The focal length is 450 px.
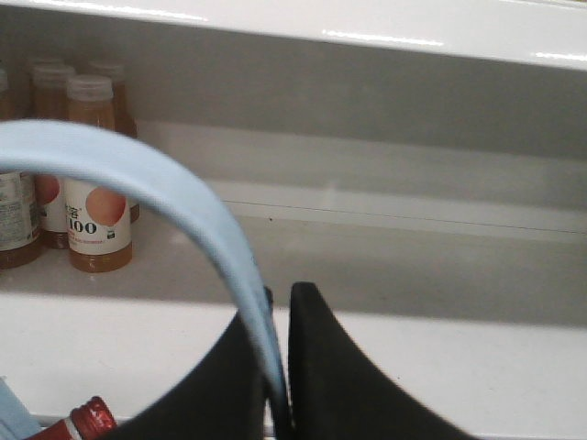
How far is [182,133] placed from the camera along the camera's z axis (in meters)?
0.601

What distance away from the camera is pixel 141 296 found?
43.4cm

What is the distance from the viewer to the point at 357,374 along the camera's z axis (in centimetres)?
7.6

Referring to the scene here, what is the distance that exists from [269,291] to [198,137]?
52.1 centimetres

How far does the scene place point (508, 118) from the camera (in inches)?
23.58

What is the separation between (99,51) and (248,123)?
19.5 cm

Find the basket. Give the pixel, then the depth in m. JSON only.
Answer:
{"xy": [138, 169], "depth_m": 0.083}

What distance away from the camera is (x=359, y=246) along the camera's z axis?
58.4cm

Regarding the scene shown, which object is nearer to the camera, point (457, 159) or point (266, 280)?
point (266, 280)

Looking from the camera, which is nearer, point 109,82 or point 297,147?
point 109,82

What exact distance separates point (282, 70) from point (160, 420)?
53.9 centimetres

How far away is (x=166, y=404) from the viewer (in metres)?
0.066

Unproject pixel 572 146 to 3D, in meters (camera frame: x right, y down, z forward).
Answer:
(0.390, -0.072, 0.616)

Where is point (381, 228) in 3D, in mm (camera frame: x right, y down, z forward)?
(139, 41, 642)

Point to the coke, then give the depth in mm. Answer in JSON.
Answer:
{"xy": [89, 420], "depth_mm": 258}

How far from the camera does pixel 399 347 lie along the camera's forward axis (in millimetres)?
423

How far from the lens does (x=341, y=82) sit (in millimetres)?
574

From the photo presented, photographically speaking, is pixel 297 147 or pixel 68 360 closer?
pixel 68 360

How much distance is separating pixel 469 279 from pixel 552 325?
0.098 m
